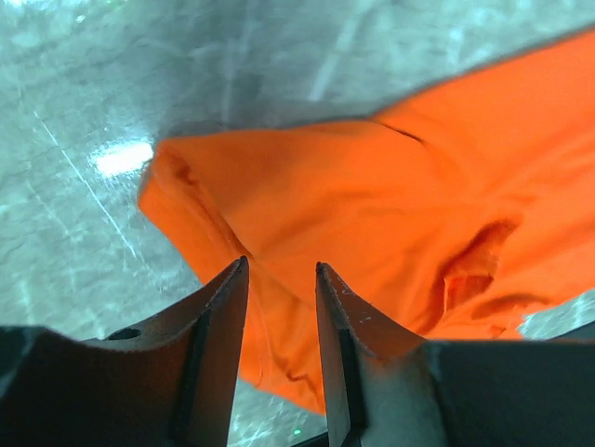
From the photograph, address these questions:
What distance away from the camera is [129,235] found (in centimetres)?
20.2

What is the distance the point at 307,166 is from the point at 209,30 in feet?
0.256

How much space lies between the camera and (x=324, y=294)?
112mm

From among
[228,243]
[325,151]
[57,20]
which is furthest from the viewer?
[228,243]

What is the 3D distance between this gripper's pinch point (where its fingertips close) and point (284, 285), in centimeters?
10.2

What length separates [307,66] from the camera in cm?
18.0

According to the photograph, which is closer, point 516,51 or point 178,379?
point 178,379

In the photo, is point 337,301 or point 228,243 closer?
point 337,301

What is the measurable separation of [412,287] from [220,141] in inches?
7.56

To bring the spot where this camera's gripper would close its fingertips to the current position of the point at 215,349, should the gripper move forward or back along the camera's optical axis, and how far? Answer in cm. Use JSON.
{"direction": "back", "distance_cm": 5.7}

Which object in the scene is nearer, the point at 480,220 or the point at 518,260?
the point at 480,220

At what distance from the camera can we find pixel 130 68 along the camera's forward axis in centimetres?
15.8

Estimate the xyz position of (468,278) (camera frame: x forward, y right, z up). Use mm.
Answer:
(275, 131, -40)

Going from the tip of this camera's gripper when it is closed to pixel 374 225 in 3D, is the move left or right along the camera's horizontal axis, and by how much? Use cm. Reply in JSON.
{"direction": "right", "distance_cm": 5.8}

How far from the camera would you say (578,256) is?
0.355m

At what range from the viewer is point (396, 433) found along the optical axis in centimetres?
4.5

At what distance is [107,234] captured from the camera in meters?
0.197

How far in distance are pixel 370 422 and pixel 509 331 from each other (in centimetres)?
38.3

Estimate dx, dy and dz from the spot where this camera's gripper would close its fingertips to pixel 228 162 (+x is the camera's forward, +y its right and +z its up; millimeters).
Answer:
(33, -28, 49)

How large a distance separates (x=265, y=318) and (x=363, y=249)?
8.7 cm

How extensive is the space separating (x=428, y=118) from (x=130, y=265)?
19.4 centimetres

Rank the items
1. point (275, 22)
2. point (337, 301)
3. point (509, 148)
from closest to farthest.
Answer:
point (337, 301) → point (275, 22) → point (509, 148)

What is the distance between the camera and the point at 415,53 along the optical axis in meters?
0.192

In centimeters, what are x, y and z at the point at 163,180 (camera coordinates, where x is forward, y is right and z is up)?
(17.8, -6.5, 2.2)

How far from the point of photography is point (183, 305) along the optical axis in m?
0.094

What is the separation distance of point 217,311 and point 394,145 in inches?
6.02

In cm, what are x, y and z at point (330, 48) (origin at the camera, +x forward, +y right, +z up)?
(17.8, 1.7, 8.7)
